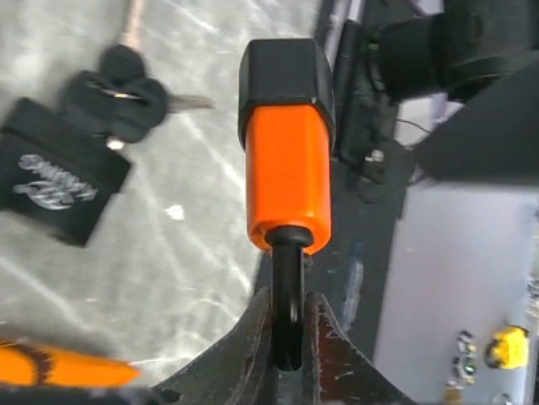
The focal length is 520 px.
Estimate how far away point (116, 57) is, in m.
0.268
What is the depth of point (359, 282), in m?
0.438
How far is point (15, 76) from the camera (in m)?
0.237
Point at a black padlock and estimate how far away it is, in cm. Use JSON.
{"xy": [48, 171], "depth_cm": 22.4}
